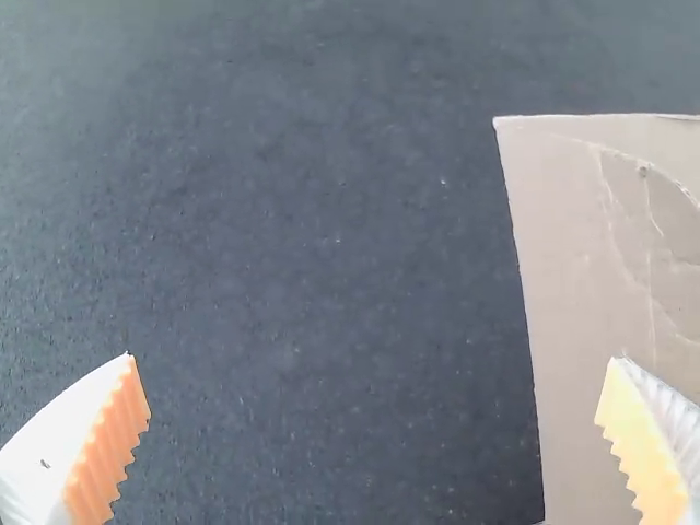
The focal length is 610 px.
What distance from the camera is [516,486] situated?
261 mm

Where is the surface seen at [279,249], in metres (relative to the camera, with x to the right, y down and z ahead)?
(-0.051, -0.013, 0.315)

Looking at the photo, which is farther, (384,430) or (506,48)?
(506,48)

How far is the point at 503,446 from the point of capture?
0.271m

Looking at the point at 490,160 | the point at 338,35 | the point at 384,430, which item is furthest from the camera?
the point at 338,35

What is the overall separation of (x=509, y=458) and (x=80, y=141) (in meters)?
0.320

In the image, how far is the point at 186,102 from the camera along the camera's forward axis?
0.367 m

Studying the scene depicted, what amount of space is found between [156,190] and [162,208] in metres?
0.014

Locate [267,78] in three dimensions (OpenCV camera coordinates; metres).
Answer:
(-0.074, -0.132, 0.385)

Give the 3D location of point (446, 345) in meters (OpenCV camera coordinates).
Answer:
(0.034, 0.035, 0.296)

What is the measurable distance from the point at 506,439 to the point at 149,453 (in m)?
0.169

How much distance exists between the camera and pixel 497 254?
327mm

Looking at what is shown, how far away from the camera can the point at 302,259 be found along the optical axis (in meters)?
0.313

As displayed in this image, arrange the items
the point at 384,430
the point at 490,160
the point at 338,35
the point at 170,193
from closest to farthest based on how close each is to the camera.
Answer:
the point at 384,430 → the point at 170,193 → the point at 490,160 → the point at 338,35

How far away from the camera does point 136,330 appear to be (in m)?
0.282

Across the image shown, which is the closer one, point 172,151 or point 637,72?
point 172,151

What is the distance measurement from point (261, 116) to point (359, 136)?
6.4cm

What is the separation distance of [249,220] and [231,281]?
3.9 cm

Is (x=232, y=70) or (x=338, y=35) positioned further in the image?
(x=338, y=35)

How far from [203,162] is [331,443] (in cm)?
18.2

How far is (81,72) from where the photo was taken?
0.379m

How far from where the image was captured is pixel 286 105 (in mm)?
371

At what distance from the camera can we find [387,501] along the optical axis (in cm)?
25.3
